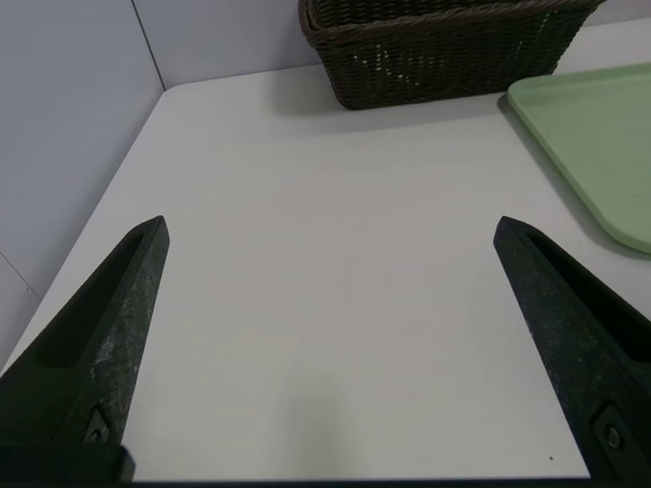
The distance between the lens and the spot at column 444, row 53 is 45cm.
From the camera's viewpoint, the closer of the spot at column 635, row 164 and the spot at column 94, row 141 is the spot at column 635, row 164.
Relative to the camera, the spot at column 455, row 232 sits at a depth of 34cm.
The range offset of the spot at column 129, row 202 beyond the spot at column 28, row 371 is 36cm.
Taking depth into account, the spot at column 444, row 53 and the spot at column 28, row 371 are 47cm apart.
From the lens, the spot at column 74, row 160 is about 42cm away.
